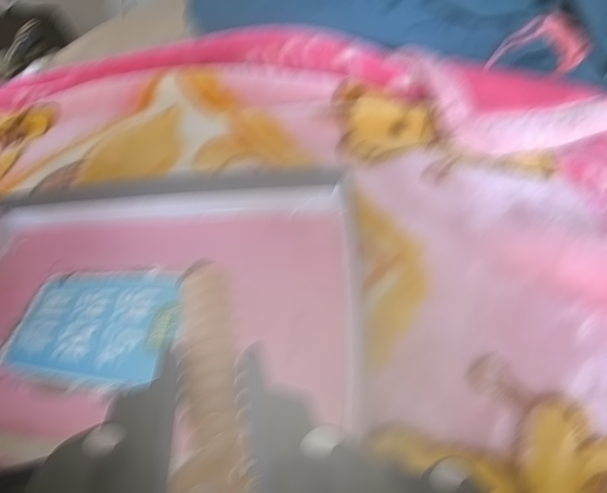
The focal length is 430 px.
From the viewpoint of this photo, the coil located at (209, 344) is 11.6 centimeters away.
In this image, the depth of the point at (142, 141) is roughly 42.3 centimeters.
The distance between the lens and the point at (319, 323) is 24.0 centimeters.
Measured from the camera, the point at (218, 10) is 58.9 centimeters away.
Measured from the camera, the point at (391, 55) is 42.6 centimeters away.
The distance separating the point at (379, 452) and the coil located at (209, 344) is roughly 11.4 centimeters.
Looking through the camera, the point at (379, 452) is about 18.2 centimeters away.
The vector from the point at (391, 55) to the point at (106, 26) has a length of 112.4 centimeters.
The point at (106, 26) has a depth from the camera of 113.3 centimeters.
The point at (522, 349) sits 21.0 centimeters from the camera.
